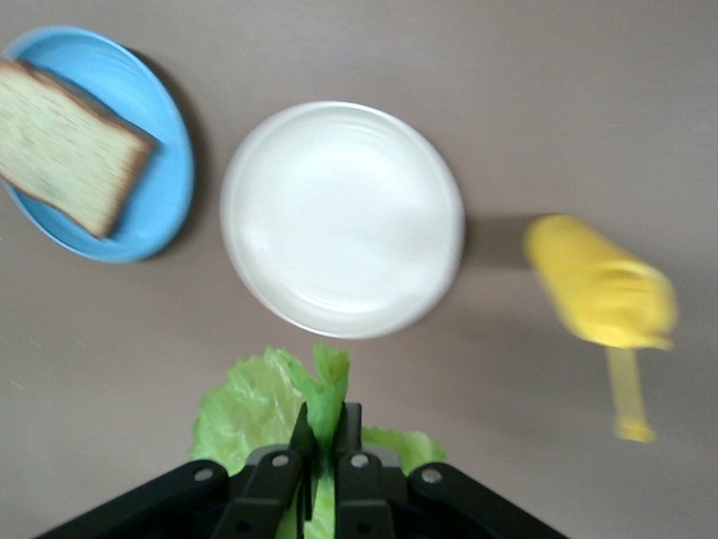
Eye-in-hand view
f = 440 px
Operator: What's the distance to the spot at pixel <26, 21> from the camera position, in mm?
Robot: 380mm
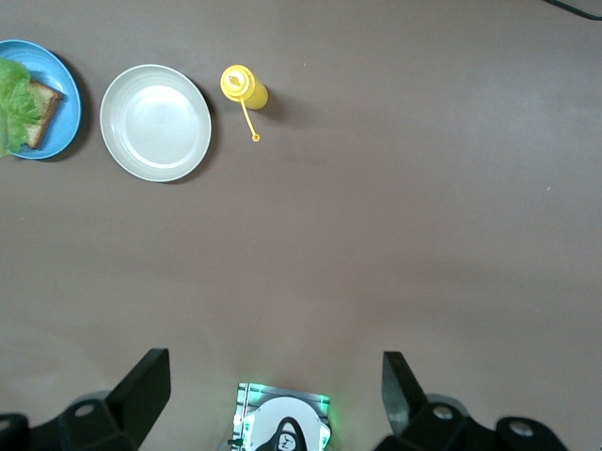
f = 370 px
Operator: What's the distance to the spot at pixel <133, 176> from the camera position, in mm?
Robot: 681mm
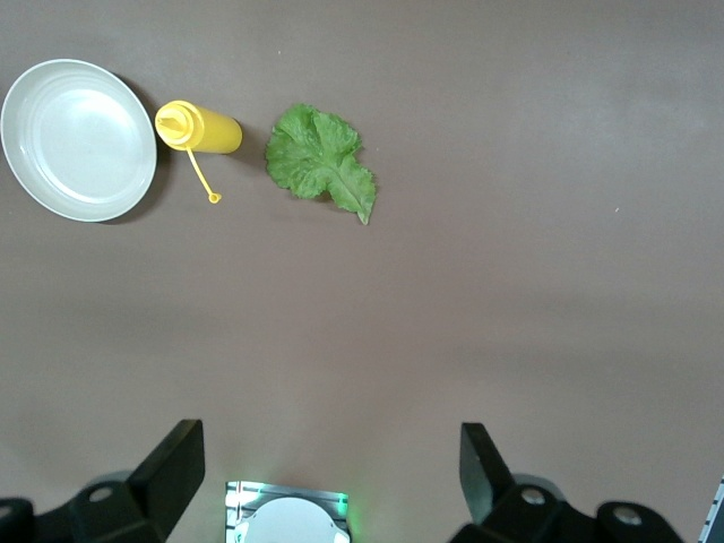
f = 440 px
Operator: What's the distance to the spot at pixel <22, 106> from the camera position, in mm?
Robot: 550mm
